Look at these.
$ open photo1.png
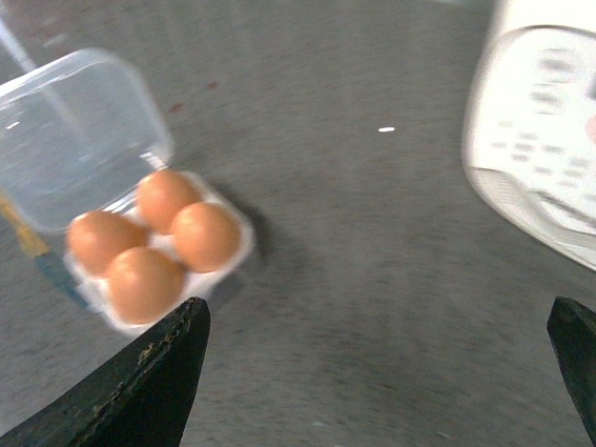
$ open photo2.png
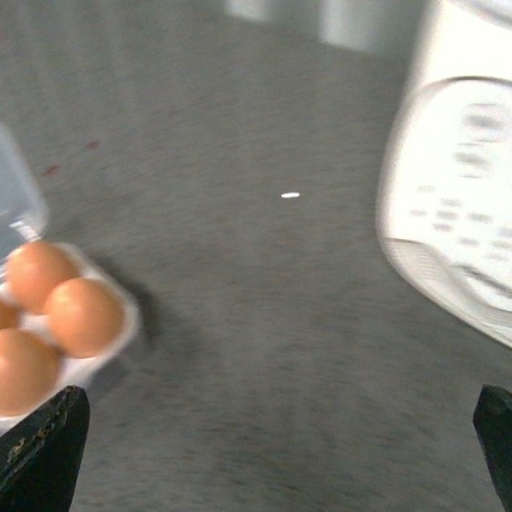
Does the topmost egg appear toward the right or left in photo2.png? left
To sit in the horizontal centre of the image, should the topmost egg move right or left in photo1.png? right
